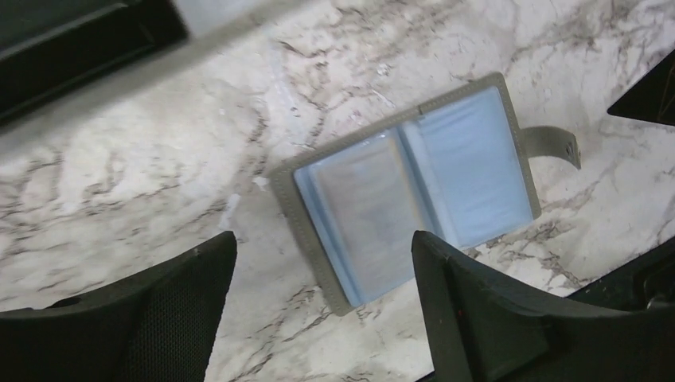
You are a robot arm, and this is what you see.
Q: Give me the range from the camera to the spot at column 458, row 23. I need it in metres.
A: 0.223 metres
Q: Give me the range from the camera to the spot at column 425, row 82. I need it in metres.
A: 0.222 metres
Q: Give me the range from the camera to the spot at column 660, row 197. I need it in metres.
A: 0.298 metres
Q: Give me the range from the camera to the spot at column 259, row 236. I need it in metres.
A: 0.205 metres
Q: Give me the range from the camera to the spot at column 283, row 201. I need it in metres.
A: 0.206 metres
